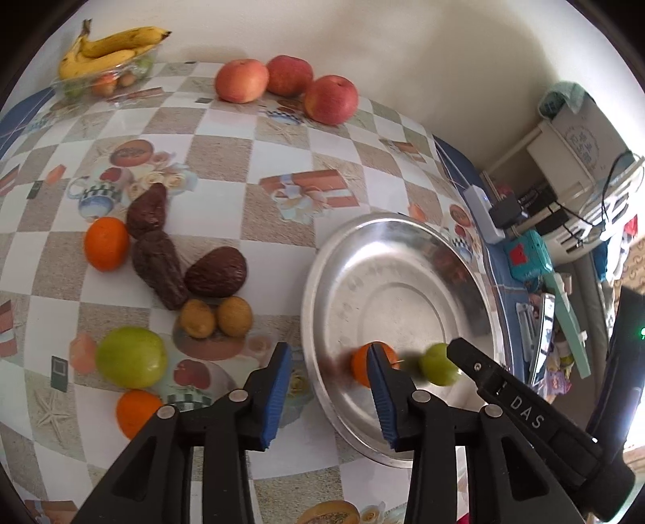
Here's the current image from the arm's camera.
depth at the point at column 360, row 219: 8in
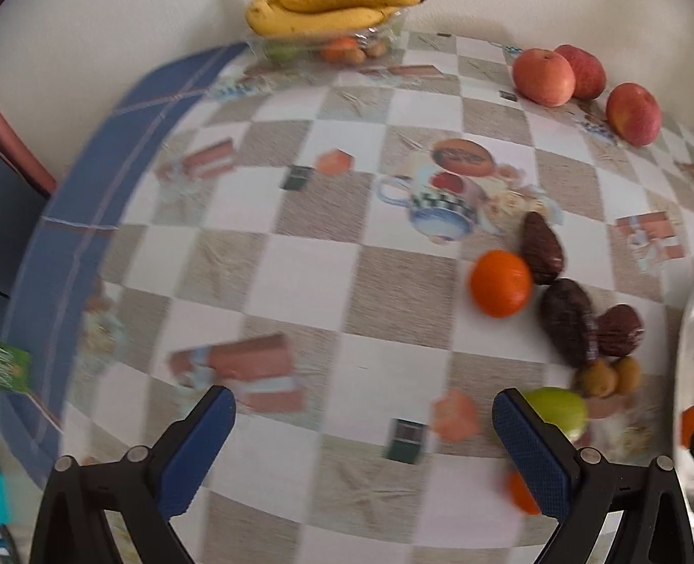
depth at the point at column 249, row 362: 7in
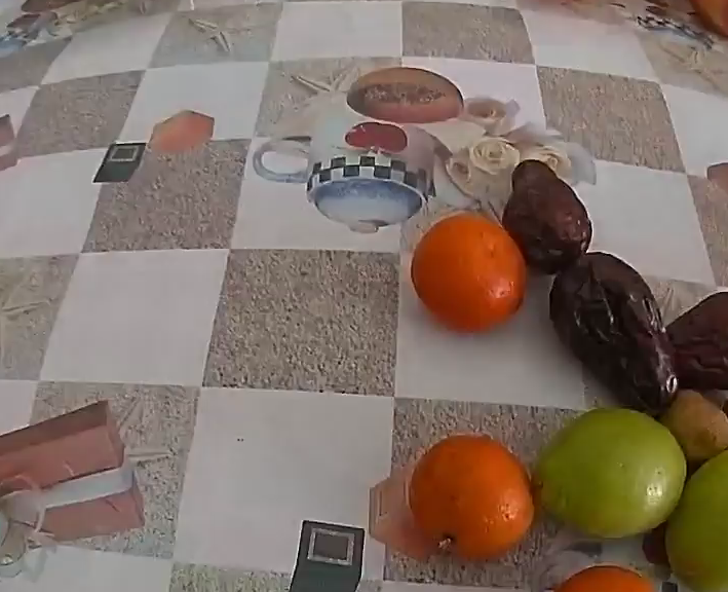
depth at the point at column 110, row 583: 7in
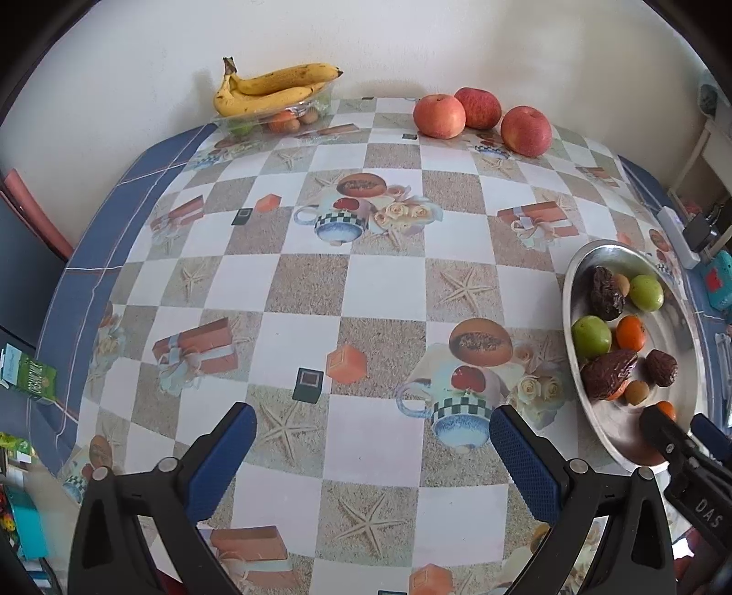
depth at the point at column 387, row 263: 9in
